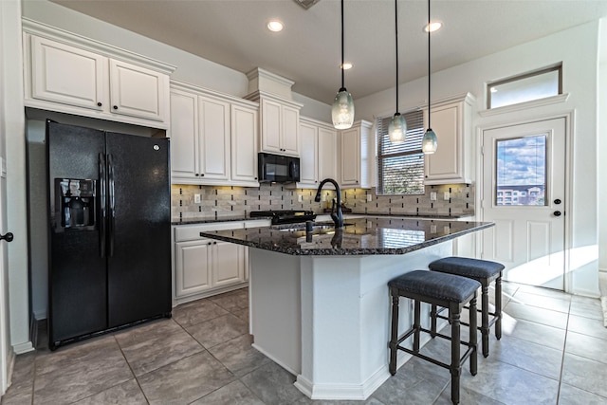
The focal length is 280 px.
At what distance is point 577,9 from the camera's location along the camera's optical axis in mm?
2773

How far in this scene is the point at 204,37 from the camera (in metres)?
3.15

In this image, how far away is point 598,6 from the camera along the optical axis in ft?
8.89

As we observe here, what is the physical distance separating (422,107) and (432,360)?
11.5ft

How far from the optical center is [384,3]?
8.63 ft

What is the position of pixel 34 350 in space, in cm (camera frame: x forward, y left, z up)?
(203, 193, -106)

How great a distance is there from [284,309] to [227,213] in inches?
90.3

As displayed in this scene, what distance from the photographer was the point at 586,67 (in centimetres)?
303

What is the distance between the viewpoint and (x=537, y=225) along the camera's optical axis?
3316 mm

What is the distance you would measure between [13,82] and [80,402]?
216cm

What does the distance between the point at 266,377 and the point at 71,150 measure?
2115 mm

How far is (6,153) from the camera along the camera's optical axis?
1945 millimetres

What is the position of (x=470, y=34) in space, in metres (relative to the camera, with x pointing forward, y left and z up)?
(3.15, -1.86, 1.87)

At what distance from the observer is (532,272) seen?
3361 millimetres

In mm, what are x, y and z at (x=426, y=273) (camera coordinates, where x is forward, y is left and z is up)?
(1726, -750, -434)

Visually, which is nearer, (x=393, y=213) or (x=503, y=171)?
(x=503, y=171)

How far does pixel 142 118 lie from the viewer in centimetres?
266

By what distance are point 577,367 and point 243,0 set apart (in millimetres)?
3738

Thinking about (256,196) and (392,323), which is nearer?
(392,323)

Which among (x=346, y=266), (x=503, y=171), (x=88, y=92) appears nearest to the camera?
(x=346, y=266)

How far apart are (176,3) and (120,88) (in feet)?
3.09

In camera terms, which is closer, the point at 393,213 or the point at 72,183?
the point at 72,183

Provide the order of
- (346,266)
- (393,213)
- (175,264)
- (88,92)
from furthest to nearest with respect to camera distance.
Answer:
(393,213) → (175,264) → (88,92) → (346,266)
